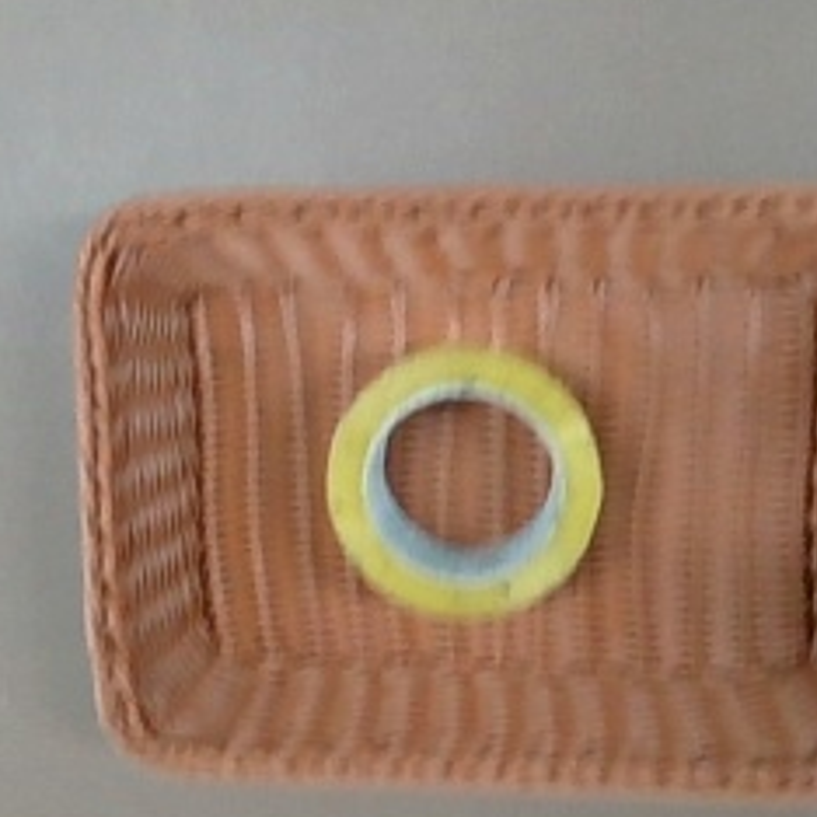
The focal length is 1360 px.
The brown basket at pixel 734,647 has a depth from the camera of 23.9 in.
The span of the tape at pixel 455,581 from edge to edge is 4.5 in.
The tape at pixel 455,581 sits 22.5 in from the camera.
